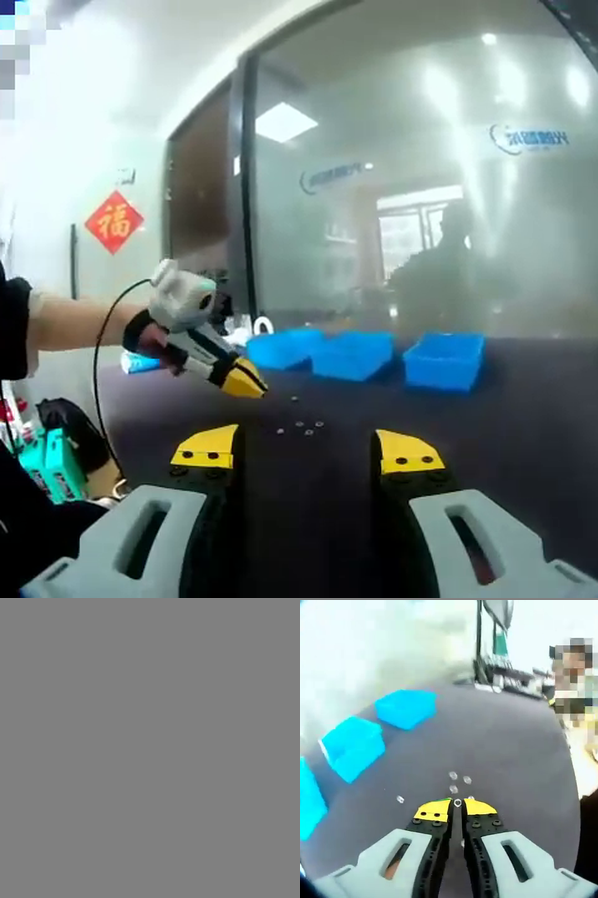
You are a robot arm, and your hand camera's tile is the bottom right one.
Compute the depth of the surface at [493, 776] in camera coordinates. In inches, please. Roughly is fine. 8 in
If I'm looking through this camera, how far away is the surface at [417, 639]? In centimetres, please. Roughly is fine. 51 cm
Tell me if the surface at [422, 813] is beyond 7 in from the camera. Nope
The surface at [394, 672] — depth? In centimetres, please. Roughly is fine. 51 cm
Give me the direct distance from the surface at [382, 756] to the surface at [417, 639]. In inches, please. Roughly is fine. 26 in
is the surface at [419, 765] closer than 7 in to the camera Nope
